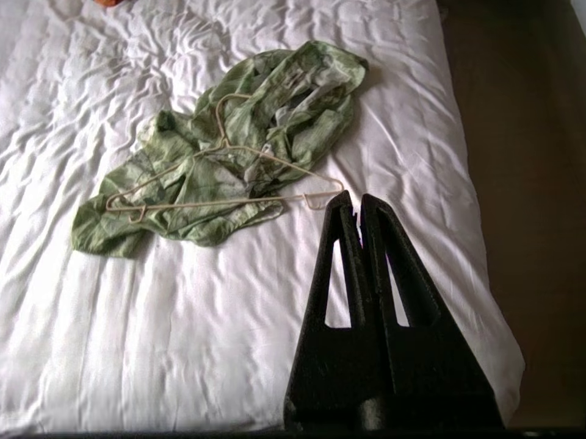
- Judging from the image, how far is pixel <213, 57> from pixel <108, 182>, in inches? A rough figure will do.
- 14 inches
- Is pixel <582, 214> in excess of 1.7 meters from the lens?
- no
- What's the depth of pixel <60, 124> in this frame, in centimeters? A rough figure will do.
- 84 centimeters
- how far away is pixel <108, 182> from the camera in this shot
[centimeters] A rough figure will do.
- 72 centimeters
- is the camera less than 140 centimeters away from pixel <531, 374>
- yes
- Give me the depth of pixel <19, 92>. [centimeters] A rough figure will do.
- 89 centimeters
